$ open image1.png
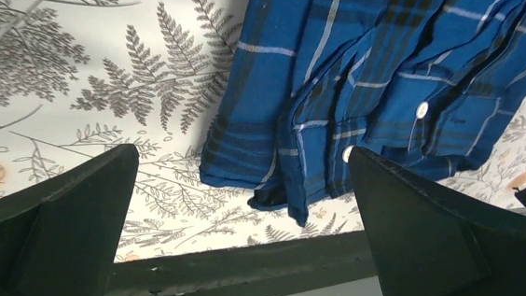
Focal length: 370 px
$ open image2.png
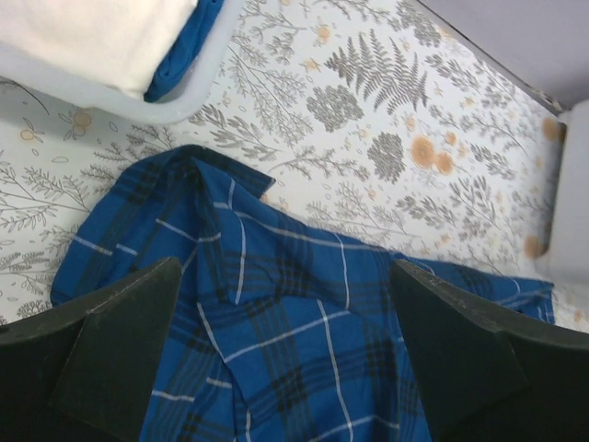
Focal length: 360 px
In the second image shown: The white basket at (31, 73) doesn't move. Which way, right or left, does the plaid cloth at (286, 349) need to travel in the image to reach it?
left
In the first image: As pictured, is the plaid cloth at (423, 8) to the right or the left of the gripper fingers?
right
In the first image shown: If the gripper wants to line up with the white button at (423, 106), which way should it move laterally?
right
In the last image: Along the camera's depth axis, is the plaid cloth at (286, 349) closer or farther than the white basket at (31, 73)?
farther
